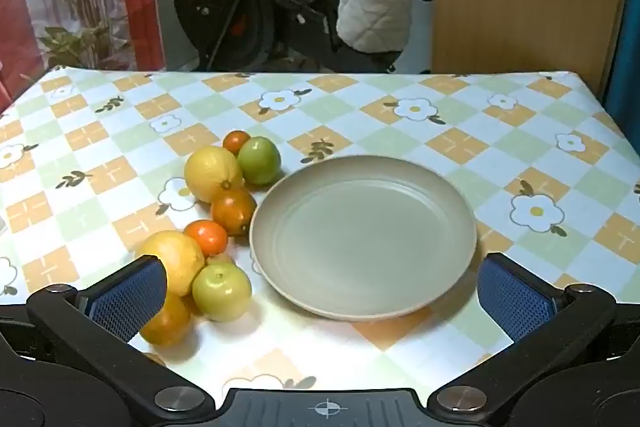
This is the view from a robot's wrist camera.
Would you mind estimating how wide the beige plate is?
Answer:
0.194 m
Please report the distance between the lens and the beige plate.
Answer:
0.428 m
The exercise bike at x=245, y=2 and the green fruit at x=220, y=289: which is further from the camera?
Answer:
The exercise bike
The green fruit at x=220, y=289 from the beige plate at x=356, y=236, distance?
Answer:
0.138 m
